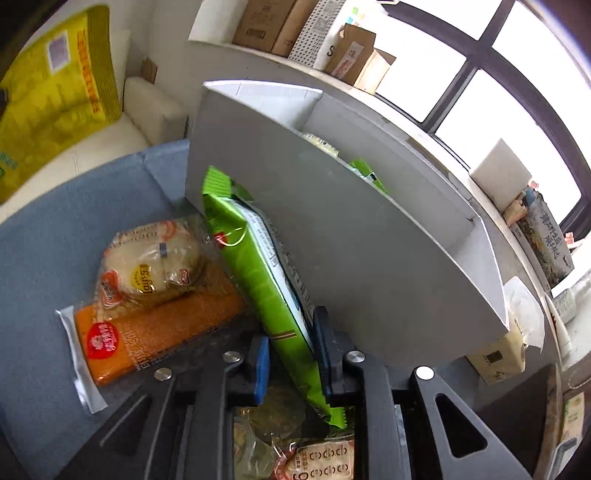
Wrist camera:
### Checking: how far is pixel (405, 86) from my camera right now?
About 62.3 cm.

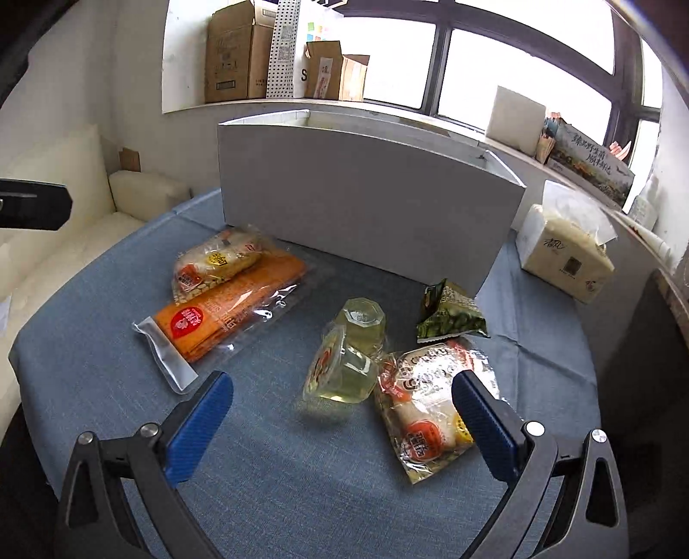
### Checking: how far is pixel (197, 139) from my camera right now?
About 57.0 cm.

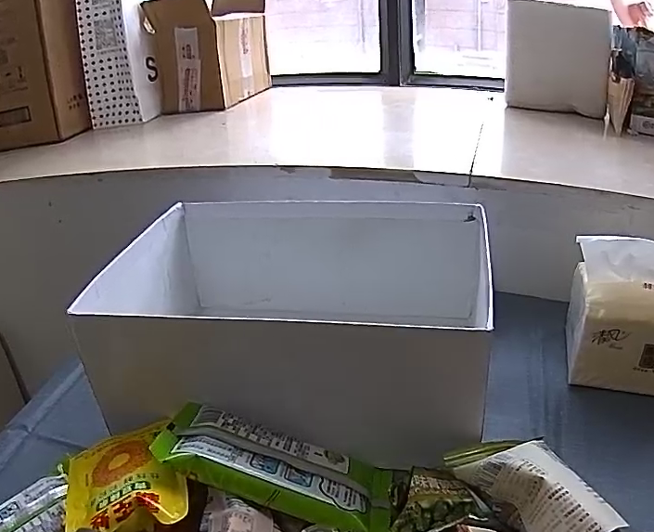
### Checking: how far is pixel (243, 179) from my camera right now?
About 61.5 cm.

